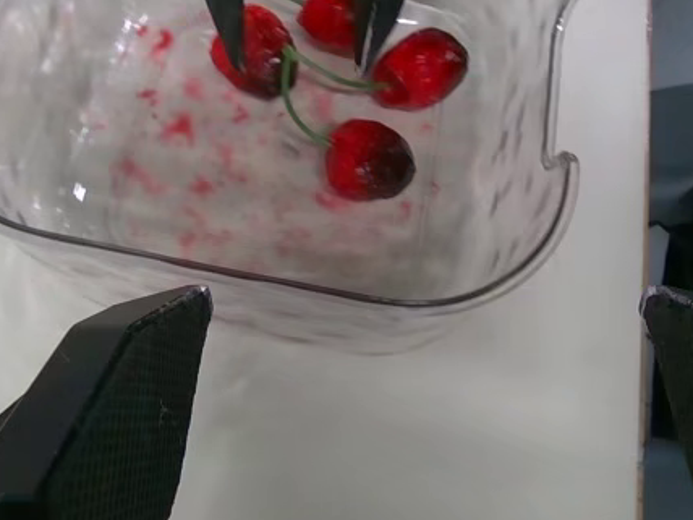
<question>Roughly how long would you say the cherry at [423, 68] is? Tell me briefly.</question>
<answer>35 mm end to end.</answer>
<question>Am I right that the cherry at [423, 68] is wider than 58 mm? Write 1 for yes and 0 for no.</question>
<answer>0</answer>
